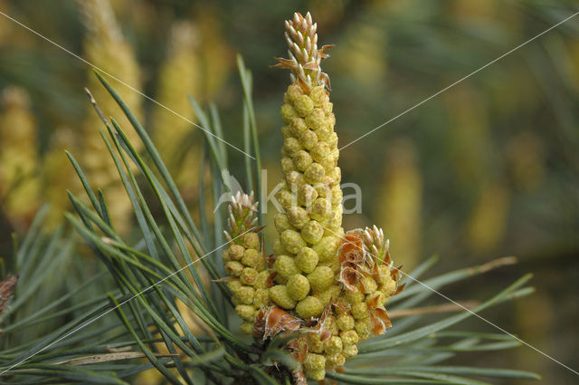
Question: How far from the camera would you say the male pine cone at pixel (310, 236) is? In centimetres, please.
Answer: 12.2

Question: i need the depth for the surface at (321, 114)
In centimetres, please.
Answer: 11.9

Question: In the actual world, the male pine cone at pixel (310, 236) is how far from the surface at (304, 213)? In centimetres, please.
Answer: 0.4

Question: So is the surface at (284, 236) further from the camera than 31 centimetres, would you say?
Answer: Nope.

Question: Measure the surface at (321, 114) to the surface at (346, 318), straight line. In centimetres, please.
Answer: 3.6

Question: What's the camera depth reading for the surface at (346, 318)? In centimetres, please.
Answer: 12.2

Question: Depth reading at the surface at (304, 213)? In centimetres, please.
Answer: 12.1

